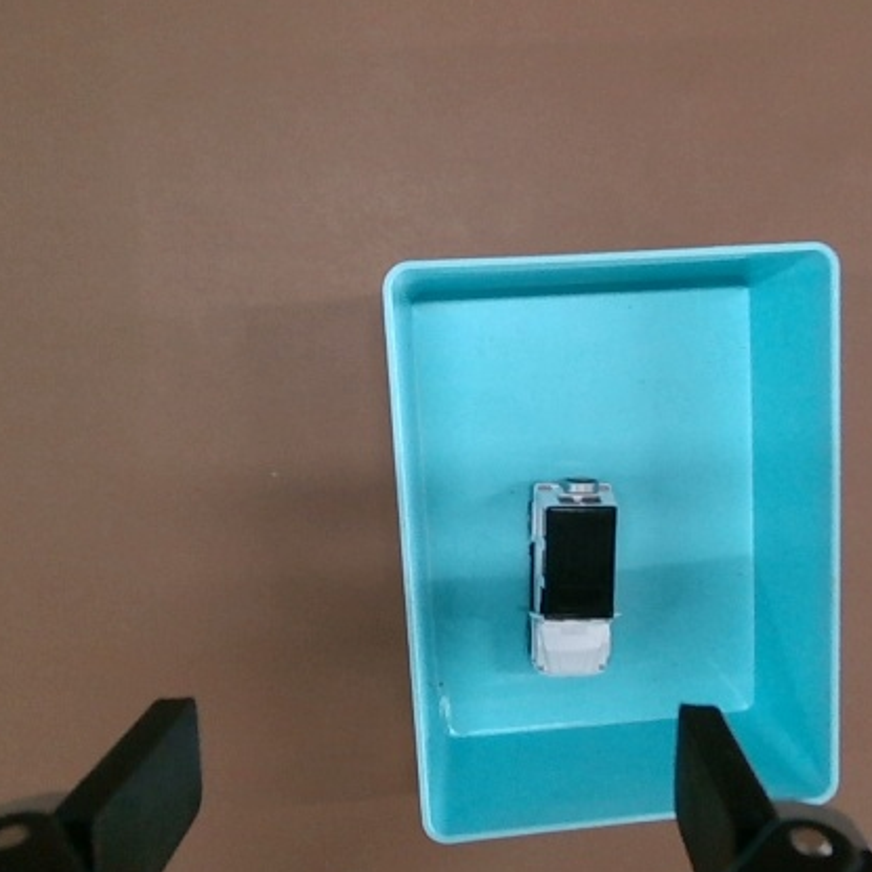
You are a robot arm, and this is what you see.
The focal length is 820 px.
Prompt: Give the lateral move that would center the gripper on the bin at [791, 534]. Use a full sentence.
Response: The left/right gap between the gripper fingers and the bin at [791, 534] measures 19.3cm to the right.

Prompt: How far forward, along the gripper's axis, is the bin at [791, 534] from the tips of the jaws? Use a full sentence.
Response: The approach depth from the fingertips to the bin at [791, 534] is about 32.8cm.

